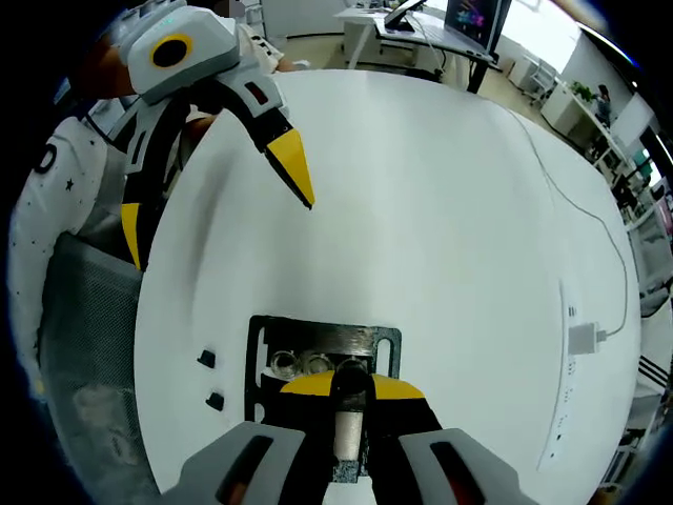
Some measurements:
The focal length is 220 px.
The black rubber stopper @ (350, 378) sits 0.12 m from the camera.
Along the camera's viewing axis, the spot at (203, 154) is 0.26 m out.
The estimated depth of the vials @ (297, 365) from the camera is 0.14 m.
Measured from the camera, the spot at (516, 167) is 0.27 m away.
From the lens, the spot at (369, 117) is about 0.28 m away.
